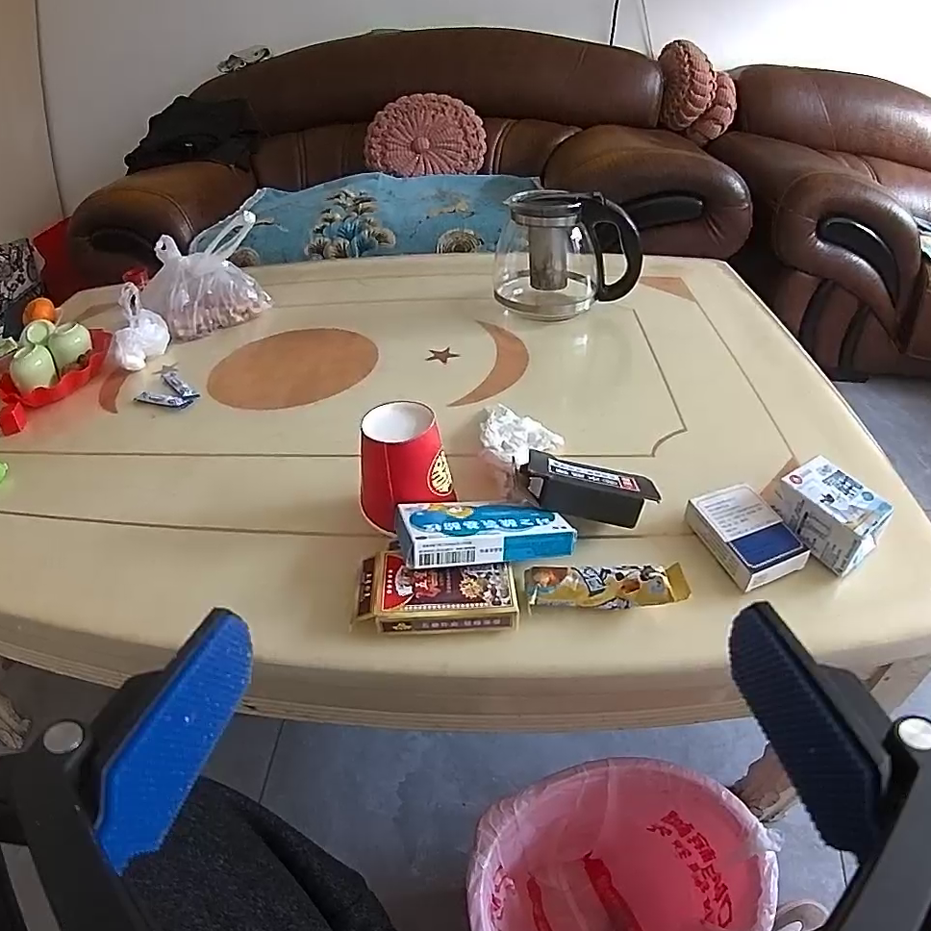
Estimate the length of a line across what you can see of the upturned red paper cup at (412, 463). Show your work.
Actual size ≈ 6.4 cm
Opposite edges: (360, 476), (445, 455)
Size in the image = √((445 - 360)² + (476 - 455)²) = 88 px
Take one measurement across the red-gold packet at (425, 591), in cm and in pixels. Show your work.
Actual size ≈ 10.1 cm
Opposite edges: (358, 591), (515, 591)
Size in the image = 515 - 358 = 157 px
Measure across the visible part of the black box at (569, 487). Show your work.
Actual size ≈ 9.5 cm
Opposite edges: (517, 474), (645, 506)
Size in the image = √((645 - 517)² + (506 - 474)²) = 132 px
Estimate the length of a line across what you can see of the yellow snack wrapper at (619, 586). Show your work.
Actual size ≈ 11.0 cm
Opposite edges: (520, 588), (689, 585)
Size in the image = √((689 - 520)² + (588 - 585)²) = 169 px
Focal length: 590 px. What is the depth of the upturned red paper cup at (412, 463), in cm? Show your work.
Depth = focal length × actual size / size in the image = 590 × 6.4 / 88 = 42.9 cm
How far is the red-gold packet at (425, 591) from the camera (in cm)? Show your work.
Depth = focal length × actual size / size in the image = 590 × 10.1 / 157 = 38.0 cm
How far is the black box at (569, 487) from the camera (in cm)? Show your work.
Depth = focal length × actual size / size in the image = 590 × 9.5 / 132 = 42.5 cm
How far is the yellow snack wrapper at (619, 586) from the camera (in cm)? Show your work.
Depth = focal length × actual size / size in the image = 590 × 11.0 / 169 = 38.4 cm
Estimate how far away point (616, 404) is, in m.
0.575
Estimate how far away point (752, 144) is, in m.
1.528
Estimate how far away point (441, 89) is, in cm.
160.4
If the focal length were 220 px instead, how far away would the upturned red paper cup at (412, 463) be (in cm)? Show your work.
Depth = focal length × actual size / size in the image = 220 × 6.4 / 88 = 16.0 cm
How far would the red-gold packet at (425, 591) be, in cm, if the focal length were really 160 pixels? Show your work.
Depth = focal length × actual size / size in the image = 160 × 10.1 / 157 = 10.3 cm
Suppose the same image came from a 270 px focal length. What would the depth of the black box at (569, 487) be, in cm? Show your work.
Depth = focal length × actual size / size in the image = 270 × 9.5 / 132 = 19.4 cm
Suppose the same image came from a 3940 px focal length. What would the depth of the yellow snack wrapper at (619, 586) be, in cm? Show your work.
Depth = focal length × actual size / size in the image = 3940 × 11.0 / 169 = 256.4 cm
